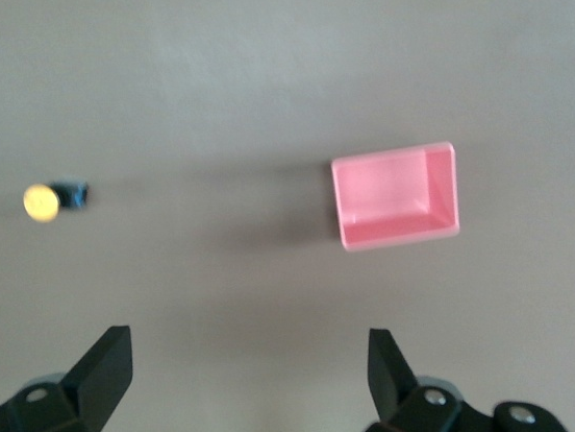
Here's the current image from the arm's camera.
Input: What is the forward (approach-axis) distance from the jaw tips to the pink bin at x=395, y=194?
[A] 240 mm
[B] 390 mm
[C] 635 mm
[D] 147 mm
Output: [B]
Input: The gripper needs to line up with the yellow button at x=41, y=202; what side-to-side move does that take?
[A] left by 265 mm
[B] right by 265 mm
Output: [A]
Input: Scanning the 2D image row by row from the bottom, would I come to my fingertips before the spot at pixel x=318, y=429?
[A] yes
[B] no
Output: [B]
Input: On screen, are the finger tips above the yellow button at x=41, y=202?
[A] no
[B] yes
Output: [A]
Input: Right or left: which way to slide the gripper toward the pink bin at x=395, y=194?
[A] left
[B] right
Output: [B]
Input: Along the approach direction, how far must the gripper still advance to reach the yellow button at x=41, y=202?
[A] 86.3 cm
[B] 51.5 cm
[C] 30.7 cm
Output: [C]
